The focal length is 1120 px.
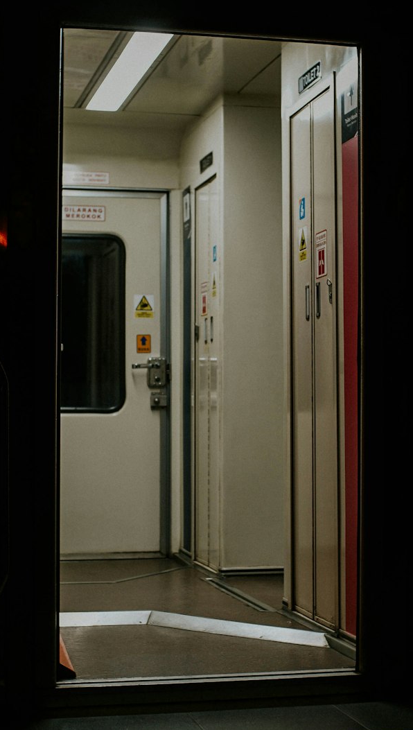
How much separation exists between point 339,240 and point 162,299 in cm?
301

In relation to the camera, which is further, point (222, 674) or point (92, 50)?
point (92, 50)

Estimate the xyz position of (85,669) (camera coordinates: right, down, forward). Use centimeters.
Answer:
(-48, 122, 450)

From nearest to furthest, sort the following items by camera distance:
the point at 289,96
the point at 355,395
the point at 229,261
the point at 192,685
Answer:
the point at 192,685
the point at 355,395
the point at 289,96
the point at 229,261

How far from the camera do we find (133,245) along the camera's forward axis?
796 centimetres

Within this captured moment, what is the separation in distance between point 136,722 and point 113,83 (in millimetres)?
4181

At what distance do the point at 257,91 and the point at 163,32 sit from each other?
9.37ft

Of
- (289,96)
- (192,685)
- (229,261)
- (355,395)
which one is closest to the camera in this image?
(192,685)

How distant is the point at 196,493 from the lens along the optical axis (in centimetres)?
741

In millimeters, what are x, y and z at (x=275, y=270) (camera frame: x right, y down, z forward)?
(427, -583, 6925)

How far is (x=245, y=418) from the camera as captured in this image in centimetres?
680

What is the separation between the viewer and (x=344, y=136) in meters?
4.99

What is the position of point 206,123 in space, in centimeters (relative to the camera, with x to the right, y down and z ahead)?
(0, -157, 726)

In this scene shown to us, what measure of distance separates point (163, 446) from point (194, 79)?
8.52 ft

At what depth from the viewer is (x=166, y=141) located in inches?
313

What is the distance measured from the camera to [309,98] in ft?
18.0

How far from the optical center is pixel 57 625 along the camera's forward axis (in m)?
3.88

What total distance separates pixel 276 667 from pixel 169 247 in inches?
159

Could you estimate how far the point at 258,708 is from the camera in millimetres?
4023

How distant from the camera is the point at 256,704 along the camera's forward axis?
13.3 ft

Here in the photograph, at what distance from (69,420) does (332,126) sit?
133 inches

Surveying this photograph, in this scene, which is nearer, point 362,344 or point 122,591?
point 362,344

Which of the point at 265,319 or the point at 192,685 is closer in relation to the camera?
the point at 192,685
